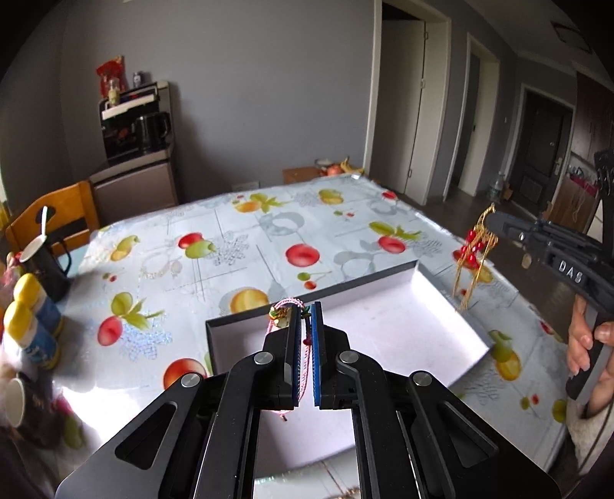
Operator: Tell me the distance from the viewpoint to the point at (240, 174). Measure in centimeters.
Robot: 132.8 centimeters
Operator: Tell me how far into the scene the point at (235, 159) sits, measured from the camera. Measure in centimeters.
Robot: 126.1 centimeters
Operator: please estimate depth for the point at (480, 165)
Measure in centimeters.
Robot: 234.0 centimeters
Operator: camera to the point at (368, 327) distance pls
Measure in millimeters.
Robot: 273 millimeters
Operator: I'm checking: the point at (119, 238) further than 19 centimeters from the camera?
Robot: yes
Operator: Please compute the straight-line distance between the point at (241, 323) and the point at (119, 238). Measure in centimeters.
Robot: 40.2 centimeters
